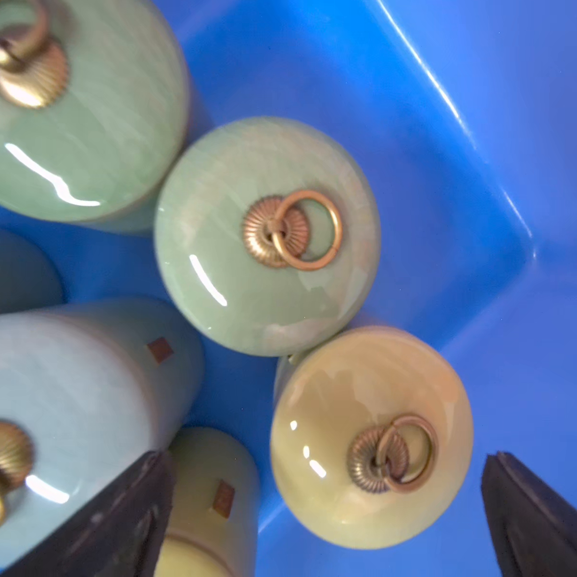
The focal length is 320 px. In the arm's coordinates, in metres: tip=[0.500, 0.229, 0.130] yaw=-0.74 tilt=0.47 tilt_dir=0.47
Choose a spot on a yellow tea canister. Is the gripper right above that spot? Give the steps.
Yellow tea canister: pixel (353, 399)
Going straight down, the gripper lands at: (327, 441)
Gap right in the image ≈ 0.009 m
Gap up in the image ≈ 0.014 m
Image right, in the arm's axes = (cos(yaw), sin(yaw)) = (cos(-0.74), sin(-0.74)) = (0.738, -0.674)
Image up, in the arm's axes = (-sin(yaw), cos(yaw)) = (0.674, 0.738)
Move = gap right × image right + gap up × image up = 0.009 × (0.738, -0.674) + 0.014 × (0.674, 0.738) = (0.016, 0.004) m
New position = tip + move = (0.500, 0.229) + (0.016, 0.004) = (0.516, 0.233) m
Length of the move = √(0.016² + 0.004²) = 0.016 m
Lined up (within 0.02 m)? 0.016 < 0.02, so yes
